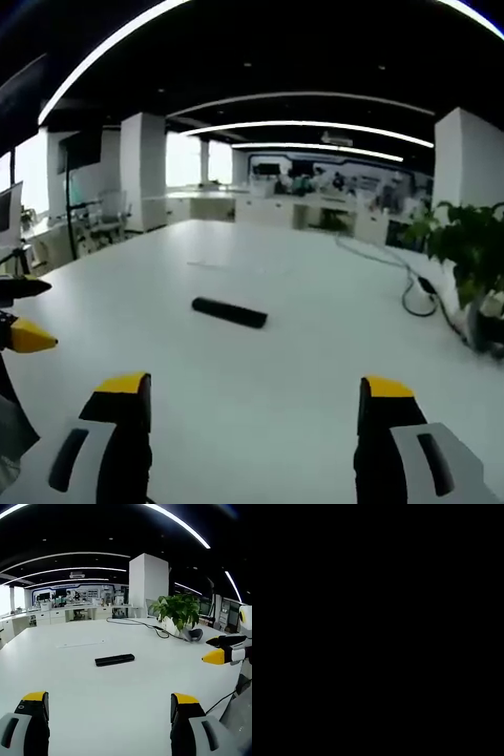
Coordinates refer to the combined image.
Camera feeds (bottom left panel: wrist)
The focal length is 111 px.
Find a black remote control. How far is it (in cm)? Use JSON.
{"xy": [114, 660], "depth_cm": 40.5}
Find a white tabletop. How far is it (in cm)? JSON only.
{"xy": [83, 702], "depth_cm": 23.1}
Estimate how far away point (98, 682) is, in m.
0.306
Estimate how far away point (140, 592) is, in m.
3.159
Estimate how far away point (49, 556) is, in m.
2.477
